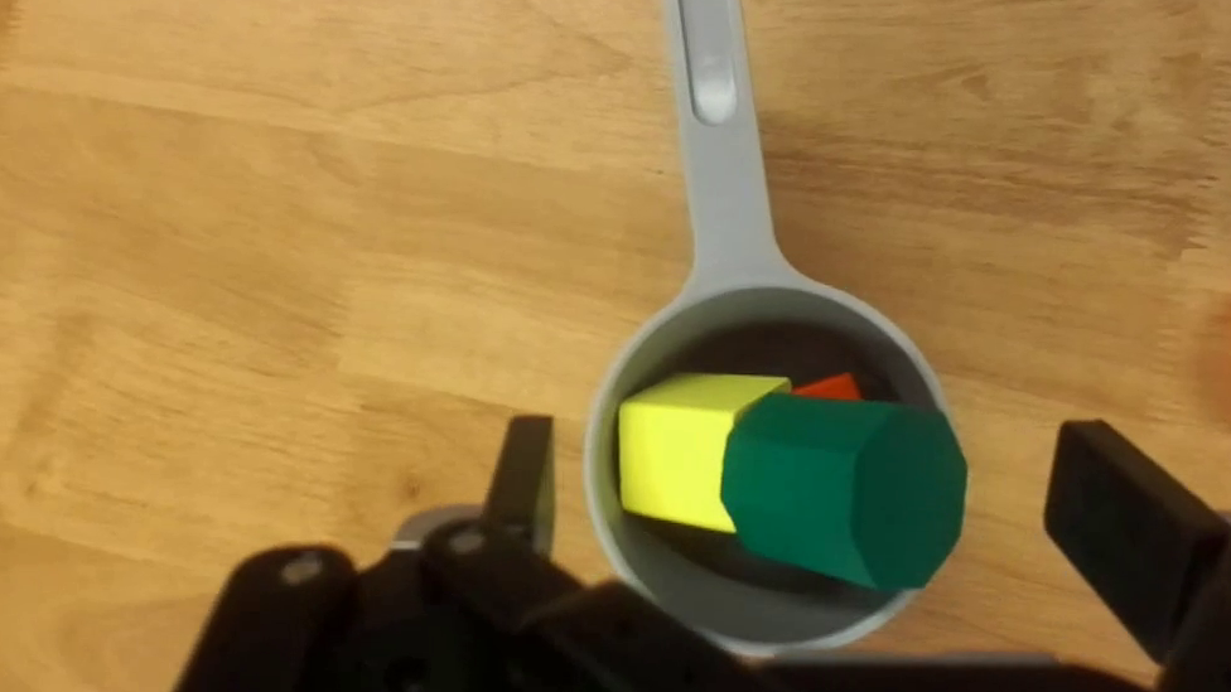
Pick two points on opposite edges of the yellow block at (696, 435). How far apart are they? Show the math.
Physical span: about 4.0 cm
Opposite edges: (678, 524), (709, 374)
Span in the image = sqrt((709 - 678)^2 + (524 - 374)^2) = 153 px
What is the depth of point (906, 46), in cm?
27.4
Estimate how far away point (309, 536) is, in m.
0.300
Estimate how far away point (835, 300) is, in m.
0.214
